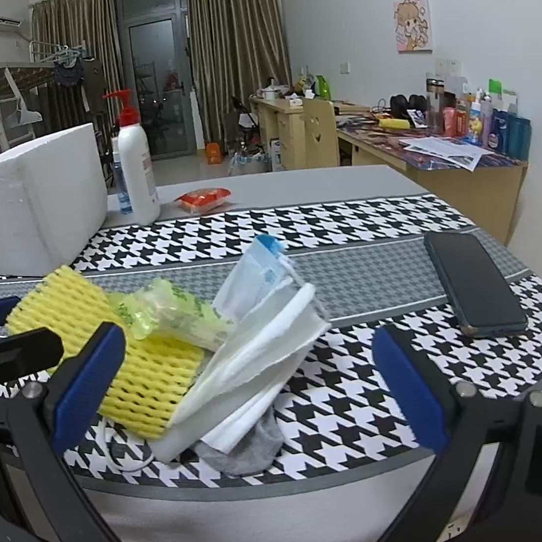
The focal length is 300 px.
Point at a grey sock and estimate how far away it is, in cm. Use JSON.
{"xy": [247, 445], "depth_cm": 14.0}
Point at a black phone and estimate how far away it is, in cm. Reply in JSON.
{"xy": [473, 288], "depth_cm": 22.2}
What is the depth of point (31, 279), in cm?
32.3
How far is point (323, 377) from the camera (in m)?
0.189
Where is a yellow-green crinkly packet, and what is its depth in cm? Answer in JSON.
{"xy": [173, 311], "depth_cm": 15.9}
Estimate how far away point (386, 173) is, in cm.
54.7
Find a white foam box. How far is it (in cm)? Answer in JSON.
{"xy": [35, 207], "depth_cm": 28.1}
